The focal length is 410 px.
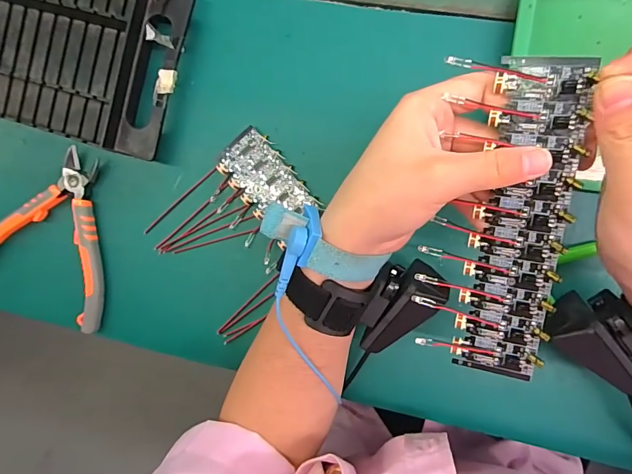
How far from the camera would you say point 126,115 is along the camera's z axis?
331 millimetres

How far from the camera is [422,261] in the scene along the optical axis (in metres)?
0.262

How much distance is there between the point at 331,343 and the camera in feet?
0.853

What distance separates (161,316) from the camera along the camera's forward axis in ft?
1.327

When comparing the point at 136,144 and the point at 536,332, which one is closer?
the point at 536,332

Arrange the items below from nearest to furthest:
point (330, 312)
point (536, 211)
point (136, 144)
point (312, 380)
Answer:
1. point (536, 211)
2. point (330, 312)
3. point (312, 380)
4. point (136, 144)

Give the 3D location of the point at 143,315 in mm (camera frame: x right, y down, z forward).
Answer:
(-162, 74, 392)

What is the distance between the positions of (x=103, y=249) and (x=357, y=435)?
0.287m

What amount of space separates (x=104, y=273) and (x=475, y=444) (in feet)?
1.202

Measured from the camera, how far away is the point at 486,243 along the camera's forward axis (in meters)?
0.212

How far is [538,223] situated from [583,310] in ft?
0.222

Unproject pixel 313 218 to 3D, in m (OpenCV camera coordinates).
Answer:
(-0.001, -0.010, 0.224)

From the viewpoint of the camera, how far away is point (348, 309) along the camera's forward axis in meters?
0.230

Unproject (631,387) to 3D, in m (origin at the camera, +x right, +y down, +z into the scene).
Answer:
(0.188, 0.090, 0.235)

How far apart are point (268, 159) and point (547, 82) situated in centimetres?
19.7

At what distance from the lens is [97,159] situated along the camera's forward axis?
1.164 ft

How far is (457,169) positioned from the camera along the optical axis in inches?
7.31

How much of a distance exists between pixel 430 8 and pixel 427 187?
193mm

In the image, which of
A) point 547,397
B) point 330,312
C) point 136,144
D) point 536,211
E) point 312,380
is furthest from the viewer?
point 136,144

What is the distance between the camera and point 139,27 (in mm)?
320

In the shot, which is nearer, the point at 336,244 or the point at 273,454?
the point at 336,244

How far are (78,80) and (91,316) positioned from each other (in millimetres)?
200

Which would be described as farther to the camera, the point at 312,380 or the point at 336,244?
the point at 312,380
